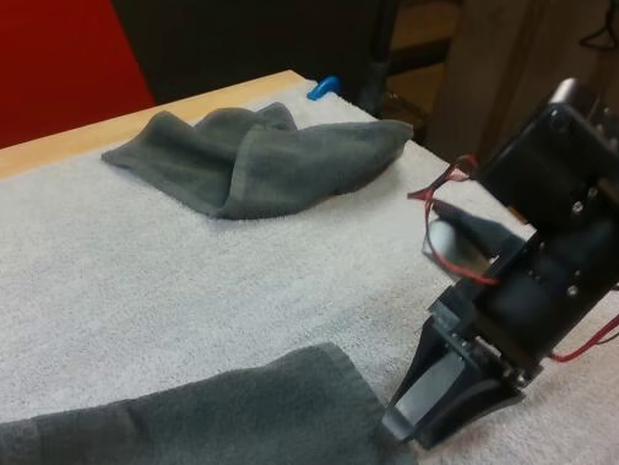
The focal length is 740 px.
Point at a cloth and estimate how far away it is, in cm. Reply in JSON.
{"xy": [244, 165], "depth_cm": 65.6}
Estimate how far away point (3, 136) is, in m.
1.122
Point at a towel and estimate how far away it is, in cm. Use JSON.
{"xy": [231, 463], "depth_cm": 44.8}
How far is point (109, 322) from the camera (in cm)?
53.6
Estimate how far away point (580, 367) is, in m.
0.564
